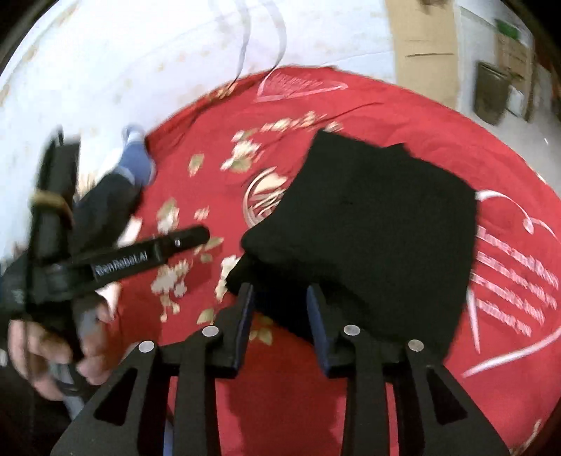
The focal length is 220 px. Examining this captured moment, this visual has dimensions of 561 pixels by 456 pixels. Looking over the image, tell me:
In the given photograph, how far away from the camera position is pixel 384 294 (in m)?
0.151

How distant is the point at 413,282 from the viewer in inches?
5.81

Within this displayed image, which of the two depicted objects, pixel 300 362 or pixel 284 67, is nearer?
pixel 300 362

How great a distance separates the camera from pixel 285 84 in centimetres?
43.7

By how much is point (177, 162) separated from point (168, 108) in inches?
8.35

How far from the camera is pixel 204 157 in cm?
36.2

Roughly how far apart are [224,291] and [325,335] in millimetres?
154

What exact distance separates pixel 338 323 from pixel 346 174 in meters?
0.163

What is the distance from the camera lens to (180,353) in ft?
0.227

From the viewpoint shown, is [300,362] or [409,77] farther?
[409,77]

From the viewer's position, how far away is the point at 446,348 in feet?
0.363

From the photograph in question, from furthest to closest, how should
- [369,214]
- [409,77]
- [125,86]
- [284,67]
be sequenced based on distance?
[409,77]
[284,67]
[125,86]
[369,214]

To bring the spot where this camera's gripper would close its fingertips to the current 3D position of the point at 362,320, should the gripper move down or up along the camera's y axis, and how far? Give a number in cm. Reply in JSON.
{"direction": "down", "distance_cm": 2.9}

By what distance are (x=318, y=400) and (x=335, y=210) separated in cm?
16.6

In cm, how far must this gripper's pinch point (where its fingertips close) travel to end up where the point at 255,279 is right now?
6.7

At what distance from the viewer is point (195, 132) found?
1.409 feet

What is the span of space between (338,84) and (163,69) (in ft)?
1.455

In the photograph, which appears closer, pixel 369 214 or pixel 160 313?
pixel 369 214

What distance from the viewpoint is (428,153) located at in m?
0.213

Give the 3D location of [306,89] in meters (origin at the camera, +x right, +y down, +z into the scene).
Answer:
(0.063, -0.327, 0.402)

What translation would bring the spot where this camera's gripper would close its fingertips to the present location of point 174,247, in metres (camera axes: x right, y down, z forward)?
(-0.077, -0.028, 0.015)

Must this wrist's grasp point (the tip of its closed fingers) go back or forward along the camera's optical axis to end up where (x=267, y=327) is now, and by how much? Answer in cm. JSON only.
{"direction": "forward", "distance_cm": 5.0}

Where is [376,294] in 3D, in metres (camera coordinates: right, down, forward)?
(0.077, 0.046, 0.153)

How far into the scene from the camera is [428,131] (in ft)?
0.768

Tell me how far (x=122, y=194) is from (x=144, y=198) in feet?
0.180

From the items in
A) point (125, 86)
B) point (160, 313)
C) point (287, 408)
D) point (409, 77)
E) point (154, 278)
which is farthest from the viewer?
point (409, 77)

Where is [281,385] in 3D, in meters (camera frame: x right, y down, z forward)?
(0.002, 0.123, 0.147)
